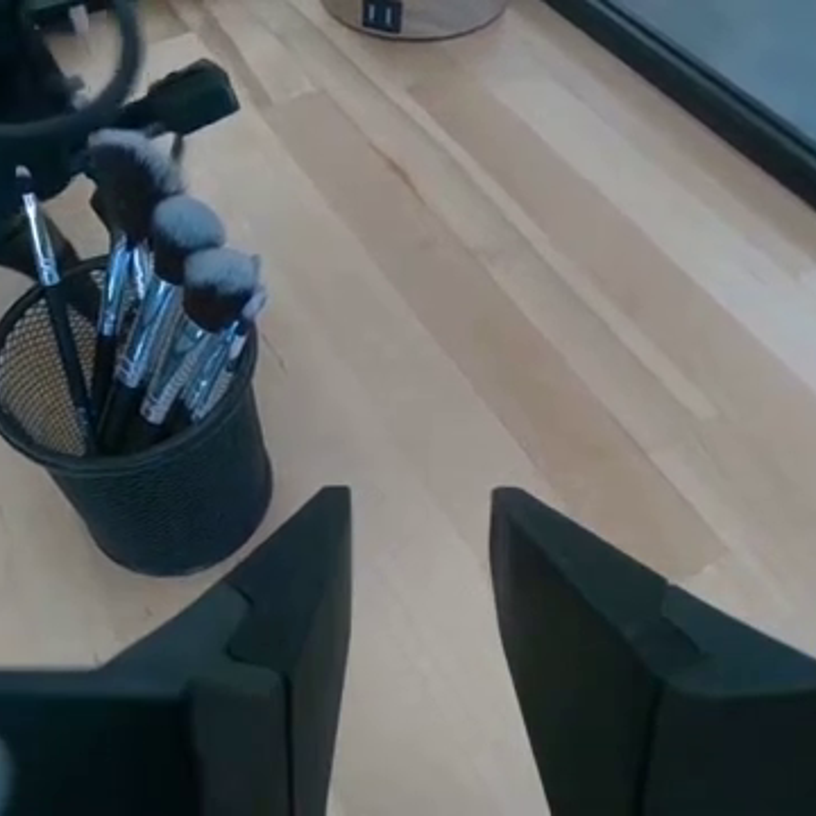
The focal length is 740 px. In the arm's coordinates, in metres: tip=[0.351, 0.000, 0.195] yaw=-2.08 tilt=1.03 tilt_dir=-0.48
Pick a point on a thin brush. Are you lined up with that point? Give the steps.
Thin brush: at (71, 366)
Going straight down, the gripper lands at: (418, 798)
Offset right in the image ≈ -0.121 m
Offset up in the image ≈ 0.125 m
Image right, in the arm's axes = (cos(yaw), sin(yaw)) = (cos(-2.08), sin(-2.08)) = (-0.487, -0.873)
Image up, in the arm's axes = (-sin(yaw), cos(yaw)) = (0.873, -0.487)
Move = offset right · image right + offset up · image up = -0.121 · (-0.487, -0.873) + 0.125 · (0.873, -0.487) = (0.168, 0.045) m
New position = tip + move = (0.351, 0.000) + (0.168, 0.045) = (0.519, 0.045) m
Distance to move = √(0.168² + 0.045²) = 0.174 m
Lined up (within 0.02 m)? 0.174 ≥ 0.02, so no
